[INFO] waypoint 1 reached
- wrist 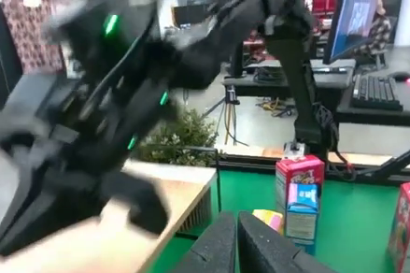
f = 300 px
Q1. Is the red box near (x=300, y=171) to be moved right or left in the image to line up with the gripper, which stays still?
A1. Left.

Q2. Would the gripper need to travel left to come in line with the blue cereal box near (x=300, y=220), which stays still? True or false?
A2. False.

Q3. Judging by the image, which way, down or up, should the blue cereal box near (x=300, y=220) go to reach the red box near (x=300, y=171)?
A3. Up.

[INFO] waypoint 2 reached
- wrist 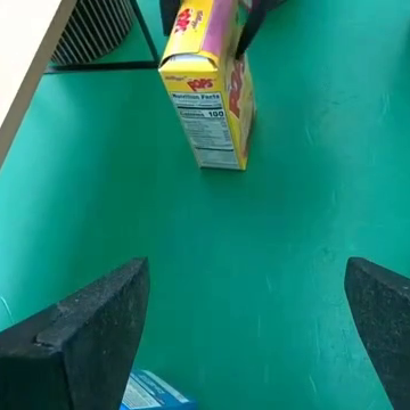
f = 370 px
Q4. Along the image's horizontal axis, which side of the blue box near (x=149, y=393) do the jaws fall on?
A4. Right.

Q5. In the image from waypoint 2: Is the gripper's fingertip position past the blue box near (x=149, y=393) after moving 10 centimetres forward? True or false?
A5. True.

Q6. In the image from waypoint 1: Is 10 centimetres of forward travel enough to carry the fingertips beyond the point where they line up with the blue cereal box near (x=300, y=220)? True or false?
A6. False.

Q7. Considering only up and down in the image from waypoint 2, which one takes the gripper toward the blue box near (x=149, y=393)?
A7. Down.

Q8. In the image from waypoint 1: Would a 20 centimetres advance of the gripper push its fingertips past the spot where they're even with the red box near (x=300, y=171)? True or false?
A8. False.

